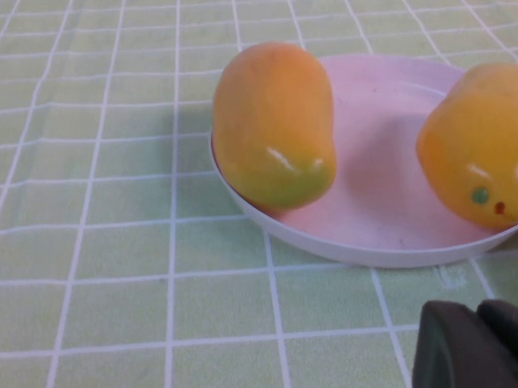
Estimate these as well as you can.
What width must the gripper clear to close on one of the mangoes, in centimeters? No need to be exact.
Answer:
6 centimeters.
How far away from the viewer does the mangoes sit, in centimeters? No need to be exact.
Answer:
28 centimeters.
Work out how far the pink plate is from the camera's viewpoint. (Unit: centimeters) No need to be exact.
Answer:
32 centimeters.
